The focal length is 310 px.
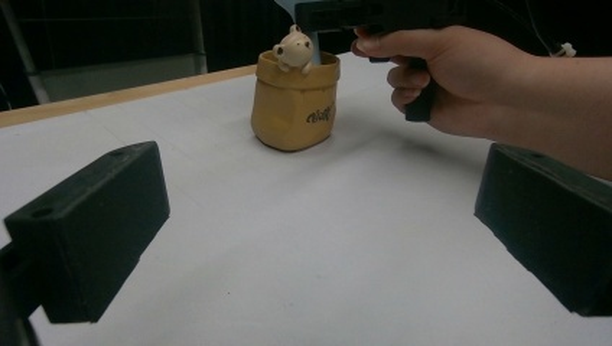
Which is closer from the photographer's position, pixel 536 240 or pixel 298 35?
pixel 536 240

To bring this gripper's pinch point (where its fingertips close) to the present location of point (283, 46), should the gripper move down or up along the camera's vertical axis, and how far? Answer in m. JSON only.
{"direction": "up", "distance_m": 0.093}

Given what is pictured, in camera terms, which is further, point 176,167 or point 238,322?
point 176,167

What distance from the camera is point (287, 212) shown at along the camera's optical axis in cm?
22.3

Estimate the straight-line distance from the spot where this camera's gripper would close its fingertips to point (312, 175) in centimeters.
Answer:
15.8

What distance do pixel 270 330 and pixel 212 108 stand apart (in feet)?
0.923

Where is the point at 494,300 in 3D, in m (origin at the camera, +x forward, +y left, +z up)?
(0.174, -0.105, -0.071)

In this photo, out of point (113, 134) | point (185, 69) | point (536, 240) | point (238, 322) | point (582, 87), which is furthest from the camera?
point (185, 69)

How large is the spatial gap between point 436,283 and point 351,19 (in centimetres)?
20.6

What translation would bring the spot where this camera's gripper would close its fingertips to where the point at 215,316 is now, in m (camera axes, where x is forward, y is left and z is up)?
(0.047, 0.049, -0.075)

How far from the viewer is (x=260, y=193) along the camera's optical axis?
238 millimetres

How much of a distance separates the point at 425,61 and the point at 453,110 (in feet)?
0.159

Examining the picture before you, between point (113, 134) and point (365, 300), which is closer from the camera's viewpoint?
point (365, 300)

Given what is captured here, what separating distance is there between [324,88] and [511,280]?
0.198 meters

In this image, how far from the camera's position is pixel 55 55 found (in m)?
1.323

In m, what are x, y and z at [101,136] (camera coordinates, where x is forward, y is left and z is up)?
(0.294, 0.193, 0.035)

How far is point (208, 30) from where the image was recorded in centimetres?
169.3

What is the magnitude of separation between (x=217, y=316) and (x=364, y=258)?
0.090 metres

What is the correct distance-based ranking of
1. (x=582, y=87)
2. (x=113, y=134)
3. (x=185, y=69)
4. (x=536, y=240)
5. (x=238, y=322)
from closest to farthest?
(x=536, y=240), (x=238, y=322), (x=582, y=87), (x=113, y=134), (x=185, y=69)

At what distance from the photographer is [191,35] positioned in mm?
1678

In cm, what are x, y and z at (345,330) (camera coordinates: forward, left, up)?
(15.3, -1.9, -7.7)

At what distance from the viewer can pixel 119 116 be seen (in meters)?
0.332

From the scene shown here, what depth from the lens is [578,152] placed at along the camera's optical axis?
0.232 meters

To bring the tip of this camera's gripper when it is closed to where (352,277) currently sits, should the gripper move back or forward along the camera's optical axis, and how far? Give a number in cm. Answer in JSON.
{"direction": "forward", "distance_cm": 7.3}

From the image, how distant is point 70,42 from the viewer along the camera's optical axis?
134.5cm

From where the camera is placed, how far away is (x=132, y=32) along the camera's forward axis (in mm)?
1495
